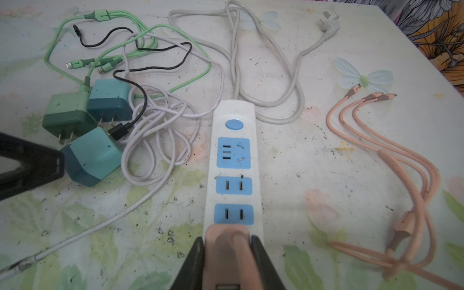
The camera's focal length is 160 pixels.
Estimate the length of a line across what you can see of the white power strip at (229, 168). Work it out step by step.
Actual size: about 4.9 cm
Opposite edges: (209, 167), (258, 171)
Size in pixels = sqrt((258 - 209)^2 + (171 - 167)^2) = 49 px
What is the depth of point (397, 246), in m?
0.158
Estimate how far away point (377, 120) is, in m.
0.241
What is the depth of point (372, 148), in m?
0.204
